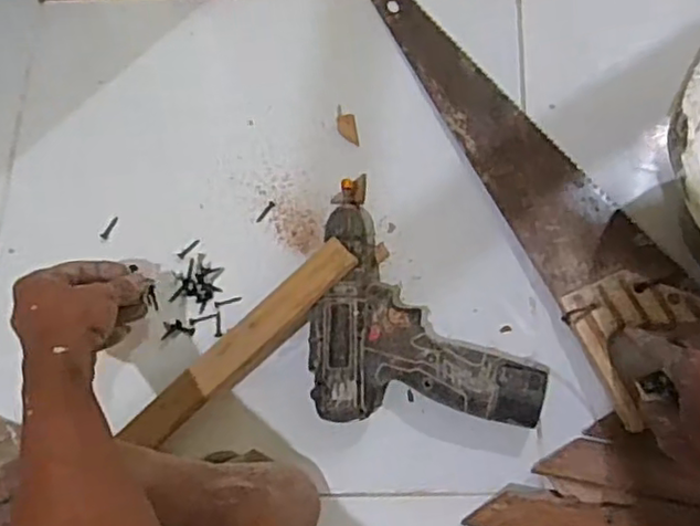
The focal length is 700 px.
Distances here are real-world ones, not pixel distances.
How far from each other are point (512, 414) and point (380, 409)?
120 mm

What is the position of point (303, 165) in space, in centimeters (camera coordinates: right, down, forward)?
(-4.1, -9.3, 67.5)

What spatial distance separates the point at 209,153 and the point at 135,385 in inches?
8.88

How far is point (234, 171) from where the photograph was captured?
68.2 centimetres

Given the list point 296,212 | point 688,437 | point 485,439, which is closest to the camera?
point 688,437

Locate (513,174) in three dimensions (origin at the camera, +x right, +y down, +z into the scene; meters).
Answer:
(0.153, -0.082, 0.628)

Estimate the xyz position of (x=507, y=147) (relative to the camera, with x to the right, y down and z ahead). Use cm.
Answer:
(14.9, -10.8, 63.8)

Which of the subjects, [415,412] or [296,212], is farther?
[296,212]

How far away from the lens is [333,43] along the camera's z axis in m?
0.703

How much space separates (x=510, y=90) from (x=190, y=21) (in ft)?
1.103

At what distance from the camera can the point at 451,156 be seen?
645mm

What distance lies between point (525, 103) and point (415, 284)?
8.17 inches

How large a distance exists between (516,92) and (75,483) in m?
0.494

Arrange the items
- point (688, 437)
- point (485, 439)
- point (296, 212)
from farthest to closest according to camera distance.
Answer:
point (296, 212)
point (485, 439)
point (688, 437)

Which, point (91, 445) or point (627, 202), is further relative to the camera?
point (627, 202)

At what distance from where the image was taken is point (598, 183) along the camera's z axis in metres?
0.611

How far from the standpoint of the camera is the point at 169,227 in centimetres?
67.9

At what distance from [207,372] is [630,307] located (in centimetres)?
35.6

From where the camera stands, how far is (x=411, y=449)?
58.1 cm

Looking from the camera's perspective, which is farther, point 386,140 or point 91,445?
point 386,140

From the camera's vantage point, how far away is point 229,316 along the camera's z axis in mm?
642

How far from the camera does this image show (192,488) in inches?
19.17

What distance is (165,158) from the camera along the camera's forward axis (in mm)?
700
